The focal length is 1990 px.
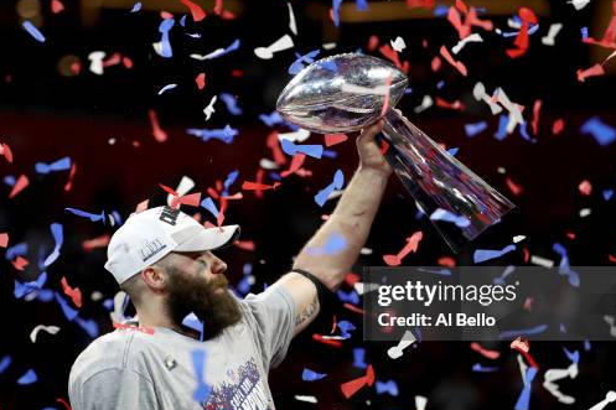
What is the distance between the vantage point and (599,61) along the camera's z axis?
315 inches

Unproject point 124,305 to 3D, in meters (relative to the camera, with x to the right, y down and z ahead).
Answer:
(-0.69, 0.38, 7.45)

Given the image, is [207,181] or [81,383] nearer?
[81,383]

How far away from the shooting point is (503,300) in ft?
23.9

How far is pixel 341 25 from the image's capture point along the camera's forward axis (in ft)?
26.9

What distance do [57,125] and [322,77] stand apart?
12.6 feet

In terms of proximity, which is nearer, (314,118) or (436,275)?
(314,118)

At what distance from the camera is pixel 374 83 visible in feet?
14.5

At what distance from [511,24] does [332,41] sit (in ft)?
2.39

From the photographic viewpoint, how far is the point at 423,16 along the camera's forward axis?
8212mm

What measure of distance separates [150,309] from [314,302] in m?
0.63

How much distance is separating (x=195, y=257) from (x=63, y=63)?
3779 millimetres

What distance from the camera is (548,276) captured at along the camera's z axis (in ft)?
24.2

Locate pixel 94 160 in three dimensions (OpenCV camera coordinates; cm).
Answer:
(-87, -18, 807)

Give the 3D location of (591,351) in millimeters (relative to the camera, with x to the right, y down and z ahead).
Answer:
(1062, 547, 7441)

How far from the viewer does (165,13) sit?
7834 millimetres

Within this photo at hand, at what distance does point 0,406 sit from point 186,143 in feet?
4.27

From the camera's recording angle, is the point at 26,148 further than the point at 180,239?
Yes

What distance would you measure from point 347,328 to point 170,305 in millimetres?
2979

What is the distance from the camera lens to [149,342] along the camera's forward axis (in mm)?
4133

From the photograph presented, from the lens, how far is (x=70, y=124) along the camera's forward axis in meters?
8.12
